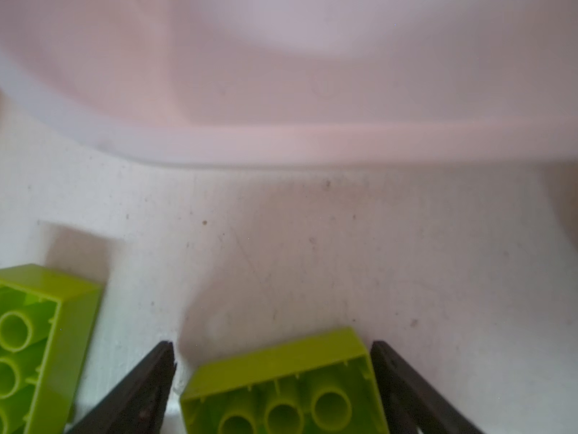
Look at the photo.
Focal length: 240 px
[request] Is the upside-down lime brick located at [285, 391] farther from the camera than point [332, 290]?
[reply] no
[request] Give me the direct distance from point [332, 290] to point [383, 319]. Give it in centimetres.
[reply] My estimate is 2.3 centimetres.
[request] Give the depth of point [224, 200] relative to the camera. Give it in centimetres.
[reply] Depth: 10.1 centimetres.
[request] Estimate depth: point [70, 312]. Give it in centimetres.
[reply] The camera is 8.4 centimetres from point [70, 312].
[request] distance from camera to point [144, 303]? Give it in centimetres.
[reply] The depth is 10.0 centimetres.
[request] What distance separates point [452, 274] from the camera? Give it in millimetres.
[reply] Somewhere near 104 millimetres.
